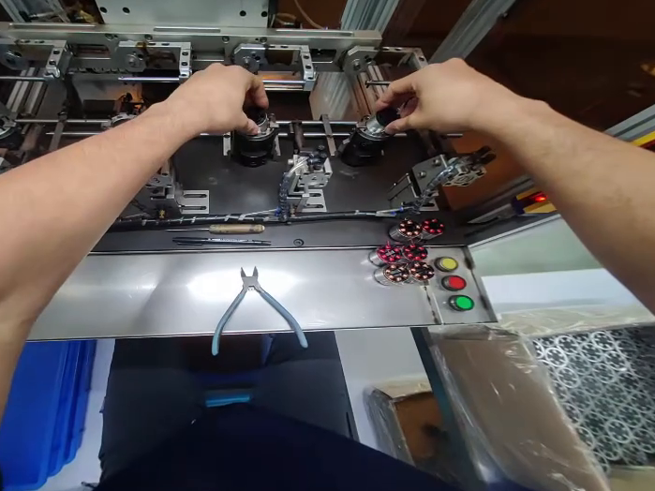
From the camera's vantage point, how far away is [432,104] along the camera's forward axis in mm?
353

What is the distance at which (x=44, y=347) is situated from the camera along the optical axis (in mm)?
613

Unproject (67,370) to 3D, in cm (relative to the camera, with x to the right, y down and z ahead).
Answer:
(-74.3, 48.2, 68.2)

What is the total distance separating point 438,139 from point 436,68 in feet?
0.79

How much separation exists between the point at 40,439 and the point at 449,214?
1.16m

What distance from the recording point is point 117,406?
48.2cm

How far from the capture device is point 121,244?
358 mm

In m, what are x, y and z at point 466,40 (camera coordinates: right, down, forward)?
(0.232, -0.484, 0.596)

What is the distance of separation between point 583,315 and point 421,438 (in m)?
0.74

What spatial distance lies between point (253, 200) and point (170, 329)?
43.0cm

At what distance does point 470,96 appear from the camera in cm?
32.8

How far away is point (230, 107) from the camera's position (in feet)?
0.92

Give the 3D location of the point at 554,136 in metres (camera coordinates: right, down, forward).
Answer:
(0.177, -0.119, 0.295)

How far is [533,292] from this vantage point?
3.388ft

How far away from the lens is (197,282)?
617 millimetres

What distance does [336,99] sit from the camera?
105.3 centimetres
